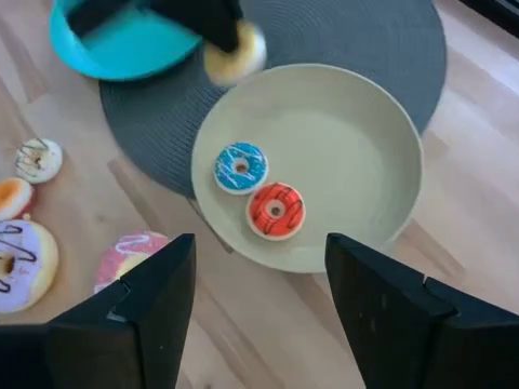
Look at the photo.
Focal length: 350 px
Pick the larger one by real-world size: the tiny orange-frosted donut at pixel <276, 212> or the beige plate at pixel <329, 125>.
Answer: The beige plate.
Toward the tiny orange-frosted donut at pixel <276, 212>: must the pink donut at pixel <140, 244> shift left or right in the frame?
Answer: Right.
The blue donut at pixel <240, 172> doesn't move. Which direction in the frame, up or down, does the pink donut at pixel <140, 244> have to travel to reach it?
Answer: Up.
From what you can see, is the blue donut at pixel <240, 172> narrow enough to fit between fingers opened to 70mm? Yes or no?
Answer: Yes.
